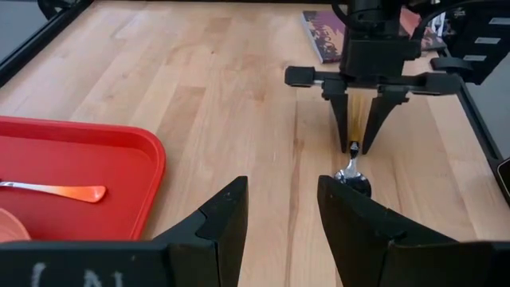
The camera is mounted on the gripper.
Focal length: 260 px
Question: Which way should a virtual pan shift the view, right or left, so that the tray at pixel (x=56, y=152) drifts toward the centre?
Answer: left

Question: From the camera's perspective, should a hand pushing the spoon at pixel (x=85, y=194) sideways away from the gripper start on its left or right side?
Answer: right

